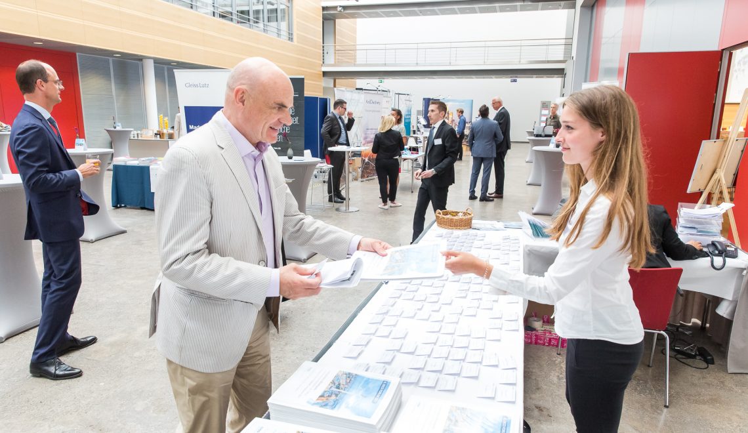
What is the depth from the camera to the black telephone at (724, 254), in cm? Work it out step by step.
Opposite edges: (705, 251), (738, 251)
Actual size across the view ≈ 20.9 cm
Apparent size = 738 - 705 = 33 px
Focal length ≈ 460 px
Distance from the camera = focal length · actual size / apparent size = 460 · 20.9 / 33 = 291.3 cm
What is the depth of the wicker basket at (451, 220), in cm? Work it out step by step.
Opposite edges: (435, 220), (472, 218)
Actual size across the view ≈ 27.2 cm
Apparent size = √((472 - 435)² + (220 - 218)²) = 37 px
Distance from the camera = focal length · actual size / apparent size = 460 · 27.2 / 37 = 338.2 cm
